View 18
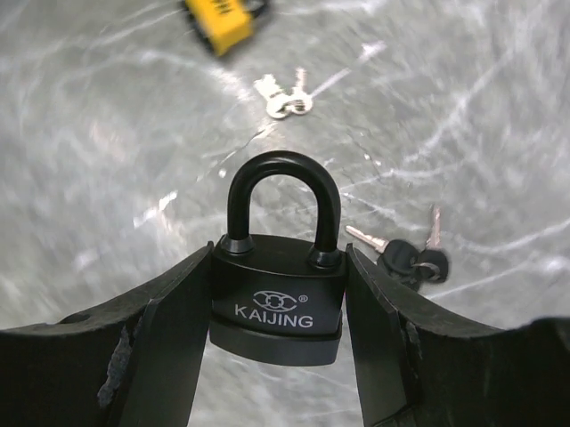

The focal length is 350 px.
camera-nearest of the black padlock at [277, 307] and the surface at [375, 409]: the surface at [375, 409]
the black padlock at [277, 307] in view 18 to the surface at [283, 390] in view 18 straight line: 19.6 cm
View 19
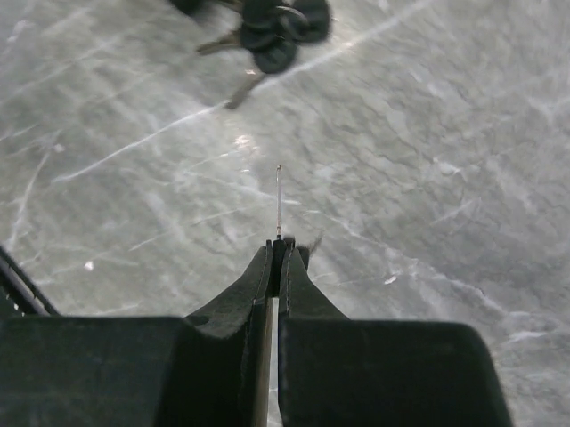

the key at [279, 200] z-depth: 25.2 cm
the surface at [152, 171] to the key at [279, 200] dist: 10.6 cm
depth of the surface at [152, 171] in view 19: 27.5 cm
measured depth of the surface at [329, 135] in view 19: 23.1 cm
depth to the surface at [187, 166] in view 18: 29.5 cm
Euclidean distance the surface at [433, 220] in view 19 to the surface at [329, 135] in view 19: 8.7 cm
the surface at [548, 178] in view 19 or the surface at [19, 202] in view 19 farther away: the surface at [19, 202] in view 19
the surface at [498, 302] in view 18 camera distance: 28.4 cm
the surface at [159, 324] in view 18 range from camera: 8.5 cm
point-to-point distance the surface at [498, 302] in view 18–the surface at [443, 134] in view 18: 14.5 cm
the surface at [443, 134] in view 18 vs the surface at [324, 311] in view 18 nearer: the surface at [324, 311] in view 18
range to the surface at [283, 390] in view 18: 28.8 cm
